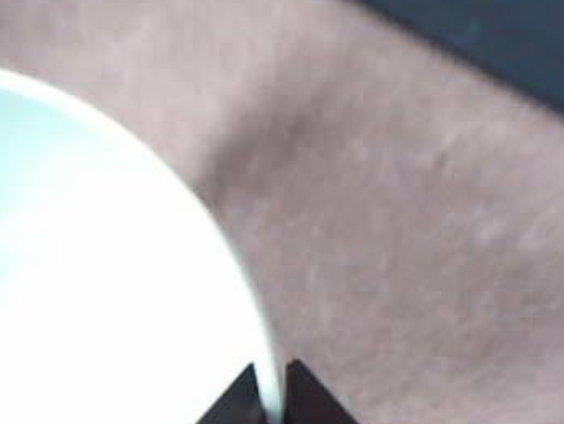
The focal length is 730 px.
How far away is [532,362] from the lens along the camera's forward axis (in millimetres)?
210

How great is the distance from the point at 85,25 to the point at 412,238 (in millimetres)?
135

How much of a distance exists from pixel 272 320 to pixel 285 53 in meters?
0.086

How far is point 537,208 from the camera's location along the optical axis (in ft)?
0.708

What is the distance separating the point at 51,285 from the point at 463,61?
140 mm

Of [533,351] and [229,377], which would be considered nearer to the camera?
[229,377]

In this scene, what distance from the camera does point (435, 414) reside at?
0.701 ft

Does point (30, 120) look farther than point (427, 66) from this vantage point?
No

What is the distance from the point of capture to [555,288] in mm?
212

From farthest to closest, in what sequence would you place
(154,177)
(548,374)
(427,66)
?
1. (427,66)
2. (548,374)
3. (154,177)

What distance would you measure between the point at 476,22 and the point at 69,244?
141mm

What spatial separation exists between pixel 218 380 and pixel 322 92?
119 millimetres

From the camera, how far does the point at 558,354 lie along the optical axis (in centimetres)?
20.9

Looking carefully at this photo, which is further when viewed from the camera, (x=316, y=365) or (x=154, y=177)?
(x=316, y=365)

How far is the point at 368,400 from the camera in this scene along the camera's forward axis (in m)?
0.218

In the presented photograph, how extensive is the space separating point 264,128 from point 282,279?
4.9cm

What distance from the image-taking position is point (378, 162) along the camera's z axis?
228mm

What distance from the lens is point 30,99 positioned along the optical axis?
11.3 cm

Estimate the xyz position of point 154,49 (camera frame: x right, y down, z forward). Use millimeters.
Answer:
(-43, -55, 251)

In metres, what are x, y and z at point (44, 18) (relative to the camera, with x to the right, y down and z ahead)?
(-0.084, -0.069, 0.262)

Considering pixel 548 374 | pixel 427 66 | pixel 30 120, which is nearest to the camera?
pixel 30 120

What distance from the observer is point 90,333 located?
0.500 feet

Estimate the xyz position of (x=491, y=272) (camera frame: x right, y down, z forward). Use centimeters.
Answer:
(6.1, 1.8, 21.6)
